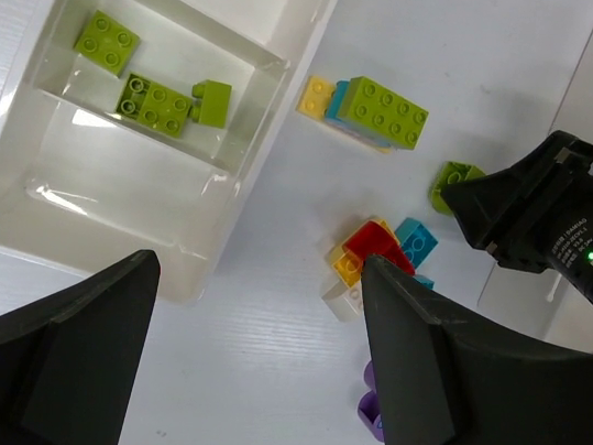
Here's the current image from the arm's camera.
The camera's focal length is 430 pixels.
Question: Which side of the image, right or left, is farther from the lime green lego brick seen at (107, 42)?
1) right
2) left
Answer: 1)

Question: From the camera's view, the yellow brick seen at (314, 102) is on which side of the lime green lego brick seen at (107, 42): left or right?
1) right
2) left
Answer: 1)

